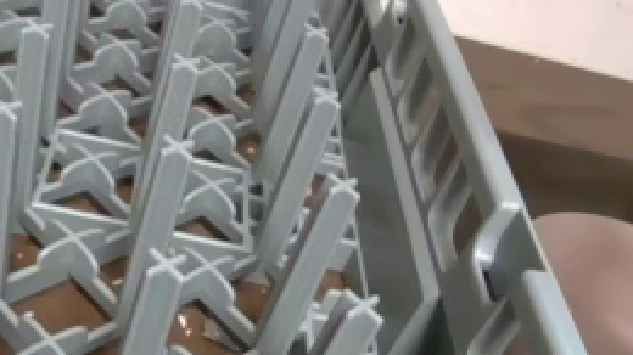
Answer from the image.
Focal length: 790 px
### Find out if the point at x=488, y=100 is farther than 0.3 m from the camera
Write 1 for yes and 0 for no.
1

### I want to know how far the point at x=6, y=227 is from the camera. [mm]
237 mm

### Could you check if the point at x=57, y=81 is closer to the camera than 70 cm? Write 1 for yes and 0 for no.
1

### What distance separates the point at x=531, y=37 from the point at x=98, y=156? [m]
0.407 m

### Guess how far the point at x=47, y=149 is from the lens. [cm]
33.8 cm

